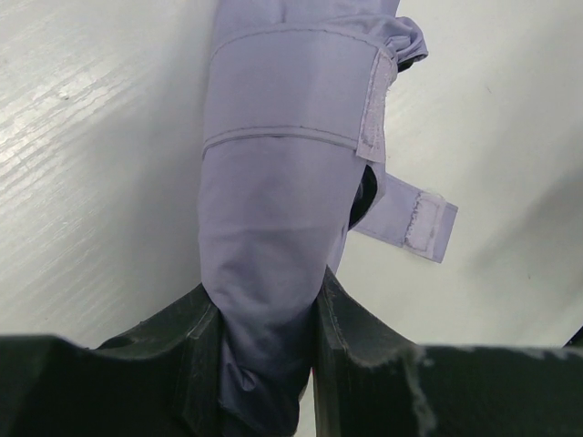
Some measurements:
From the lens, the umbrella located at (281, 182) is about 0.095 metres away.
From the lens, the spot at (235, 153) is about 0.097 metres away.
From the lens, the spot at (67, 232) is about 0.132 metres away.
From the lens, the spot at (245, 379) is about 0.099 metres away.
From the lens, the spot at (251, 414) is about 0.099 metres away.
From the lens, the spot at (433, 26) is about 0.175 metres away.
